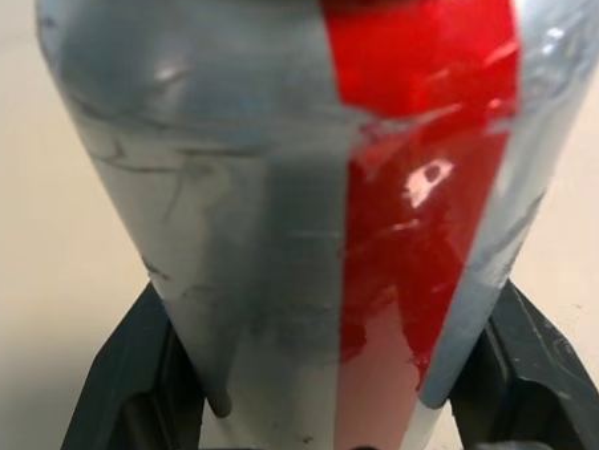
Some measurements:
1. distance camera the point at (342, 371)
2.8 inches
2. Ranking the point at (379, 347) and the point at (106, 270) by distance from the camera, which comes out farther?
The point at (106, 270)
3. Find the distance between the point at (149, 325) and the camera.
3.6 inches
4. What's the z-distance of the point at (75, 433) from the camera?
2.8 inches
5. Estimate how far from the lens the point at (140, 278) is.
8.1 inches
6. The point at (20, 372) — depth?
7.1 inches
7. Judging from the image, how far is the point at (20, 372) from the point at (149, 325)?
4.7 inches
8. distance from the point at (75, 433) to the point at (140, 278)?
5.4 inches
